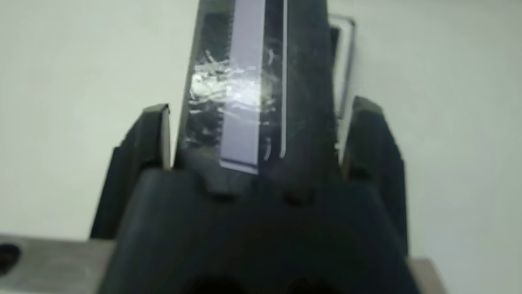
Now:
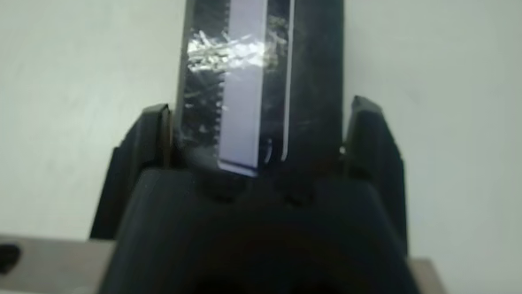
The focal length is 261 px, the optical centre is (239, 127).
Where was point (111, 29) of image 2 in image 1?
hidden
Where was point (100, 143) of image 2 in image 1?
hidden
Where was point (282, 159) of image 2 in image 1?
moved
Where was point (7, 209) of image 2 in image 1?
hidden
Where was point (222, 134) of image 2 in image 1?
moved
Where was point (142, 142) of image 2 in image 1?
on the gripper
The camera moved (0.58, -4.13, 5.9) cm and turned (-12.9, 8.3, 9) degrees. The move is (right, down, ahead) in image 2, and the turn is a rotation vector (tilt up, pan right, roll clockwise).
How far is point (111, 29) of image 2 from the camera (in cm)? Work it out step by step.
In image 1: hidden, so can't triangulate
Estimated depth ~ 13.9 cm
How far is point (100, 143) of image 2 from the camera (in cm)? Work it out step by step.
In image 1: hidden, so can't triangulate
Estimated depth ~ 12.3 cm
